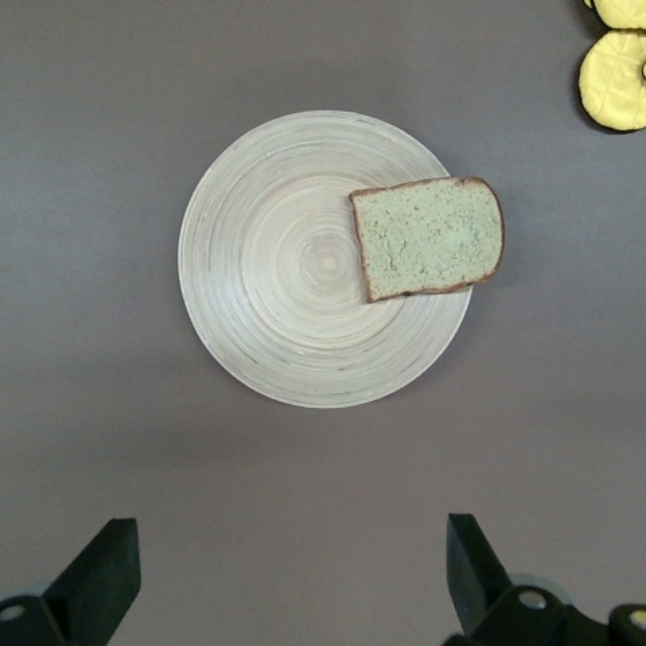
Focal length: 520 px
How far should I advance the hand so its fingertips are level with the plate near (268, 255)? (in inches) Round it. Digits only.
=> 16
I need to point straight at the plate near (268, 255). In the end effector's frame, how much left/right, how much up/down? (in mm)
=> 54 to the left; 106 up
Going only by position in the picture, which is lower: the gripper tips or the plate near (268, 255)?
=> the gripper tips
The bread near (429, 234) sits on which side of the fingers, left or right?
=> right
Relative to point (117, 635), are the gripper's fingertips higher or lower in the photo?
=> higher
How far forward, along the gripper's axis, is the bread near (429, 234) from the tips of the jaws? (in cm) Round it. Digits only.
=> 36
